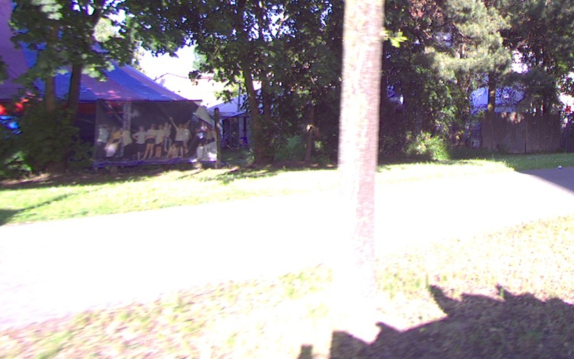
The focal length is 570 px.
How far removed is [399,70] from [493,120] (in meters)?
8.43

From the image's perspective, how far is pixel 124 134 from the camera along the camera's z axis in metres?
15.4

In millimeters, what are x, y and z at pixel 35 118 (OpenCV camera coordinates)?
(-5871, -1452, 14325)

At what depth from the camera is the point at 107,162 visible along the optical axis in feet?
50.7

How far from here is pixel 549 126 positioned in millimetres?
25314

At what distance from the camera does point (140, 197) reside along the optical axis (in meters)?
8.00

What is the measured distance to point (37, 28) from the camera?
10.4 metres

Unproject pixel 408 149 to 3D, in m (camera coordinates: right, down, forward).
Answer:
(4.34, -1.00, 19.92)

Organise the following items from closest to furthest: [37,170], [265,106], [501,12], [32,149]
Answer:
[32,149] < [37,170] < [265,106] < [501,12]

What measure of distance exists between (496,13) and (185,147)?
1079 centimetres

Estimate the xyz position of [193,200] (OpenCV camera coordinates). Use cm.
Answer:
(-119, 24, 776)

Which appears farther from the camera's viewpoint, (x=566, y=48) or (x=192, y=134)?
(x=566, y=48)

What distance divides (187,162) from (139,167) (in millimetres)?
1503

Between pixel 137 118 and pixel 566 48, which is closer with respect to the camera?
pixel 137 118

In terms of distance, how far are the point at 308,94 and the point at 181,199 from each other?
1154 cm

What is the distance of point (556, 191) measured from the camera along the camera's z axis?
8.76m

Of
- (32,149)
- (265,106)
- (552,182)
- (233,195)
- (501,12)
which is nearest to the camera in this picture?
(233,195)

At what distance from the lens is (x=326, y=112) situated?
16.2 m

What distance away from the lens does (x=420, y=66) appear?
1810 centimetres

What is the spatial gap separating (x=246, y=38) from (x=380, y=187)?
1356 cm

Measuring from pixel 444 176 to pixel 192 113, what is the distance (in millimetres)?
8579

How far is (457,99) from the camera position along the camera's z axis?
20981 millimetres
